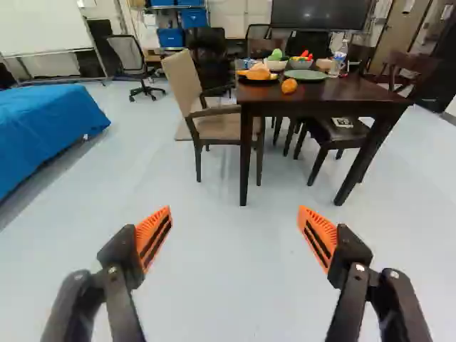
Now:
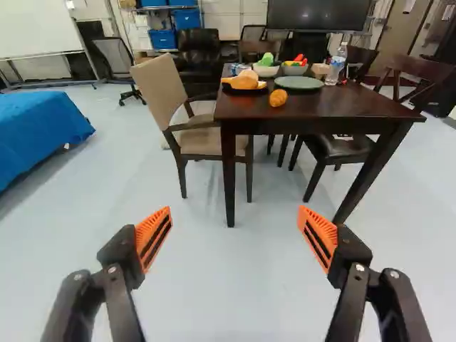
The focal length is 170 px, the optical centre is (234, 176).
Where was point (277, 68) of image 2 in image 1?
[286, 62]
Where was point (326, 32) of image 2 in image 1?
[328, 31]
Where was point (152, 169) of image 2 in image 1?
[167, 157]
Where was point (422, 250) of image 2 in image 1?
[416, 225]
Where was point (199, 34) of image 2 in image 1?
[206, 33]
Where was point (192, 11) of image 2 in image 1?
[199, 11]
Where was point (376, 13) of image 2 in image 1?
[376, 13]
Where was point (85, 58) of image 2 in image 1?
[94, 56]
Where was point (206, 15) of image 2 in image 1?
[212, 14]
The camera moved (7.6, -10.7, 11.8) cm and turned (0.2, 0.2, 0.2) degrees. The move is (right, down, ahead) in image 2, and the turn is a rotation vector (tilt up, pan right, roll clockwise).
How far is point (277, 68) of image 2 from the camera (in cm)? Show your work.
Match in image 1: (286, 62)
Lens distortion: small
With the camera's turn undone = (286, 62) rotated by (-0.2, -0.2, -0.2) degrees = (285, 63)
Shift in x = 285 - 277 = 8 px, too small to triangulate
Depth ≈ 100.3 cm
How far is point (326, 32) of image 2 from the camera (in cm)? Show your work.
Match in image 1: (328, 31)
Lens distortion: small
With the camera's turn undone = (328, 31) rotated by (-0.2, -0.2, -0.2) degrees = (326, 32)
Shift in x = 326 - 326 = 0 px, too small to triangulate
Depth ≈ 314.8 cm
